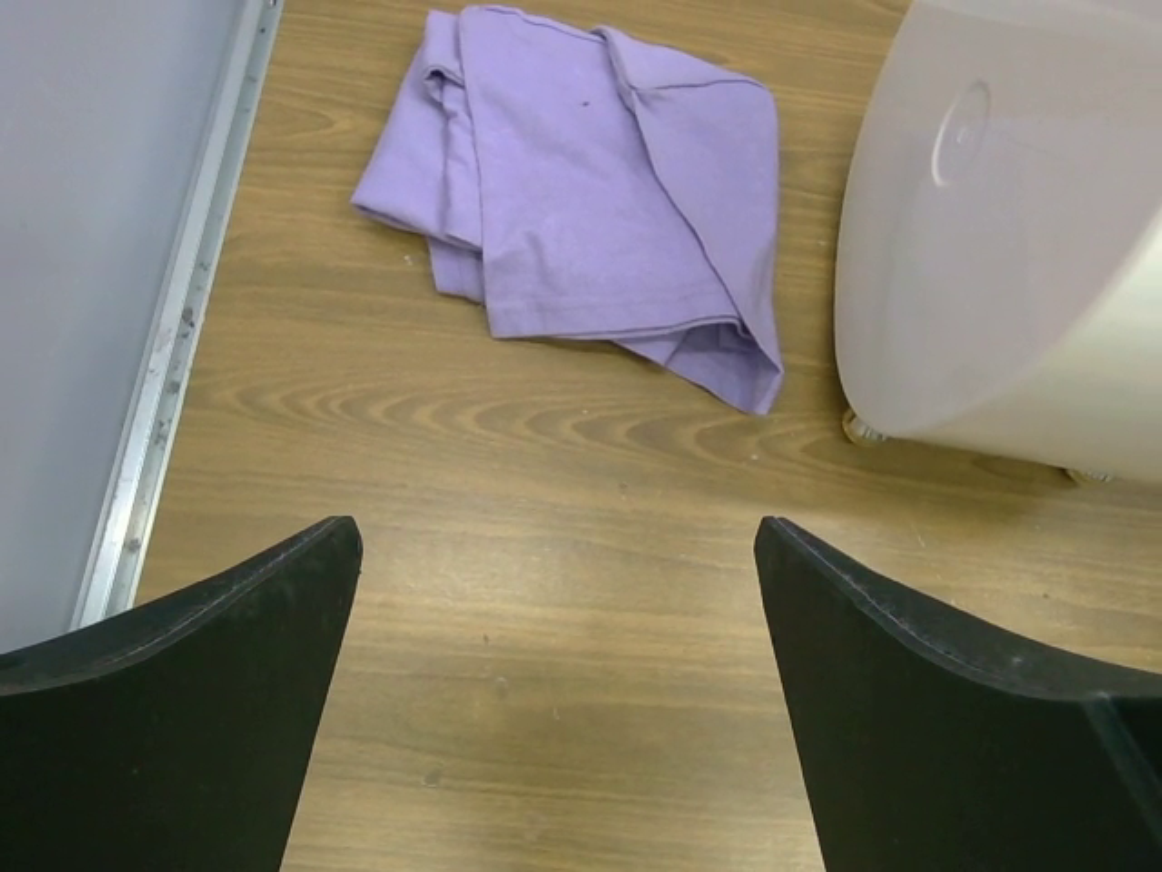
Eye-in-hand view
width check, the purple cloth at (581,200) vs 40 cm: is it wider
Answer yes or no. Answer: no
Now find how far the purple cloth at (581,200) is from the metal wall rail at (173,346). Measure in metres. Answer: 0.226 m
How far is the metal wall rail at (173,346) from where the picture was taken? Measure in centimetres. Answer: 37.0 cm
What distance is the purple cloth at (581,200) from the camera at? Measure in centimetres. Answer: 35.8 cm
